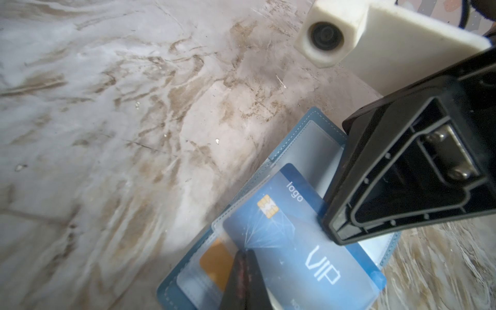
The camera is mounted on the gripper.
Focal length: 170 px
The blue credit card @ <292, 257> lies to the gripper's right.
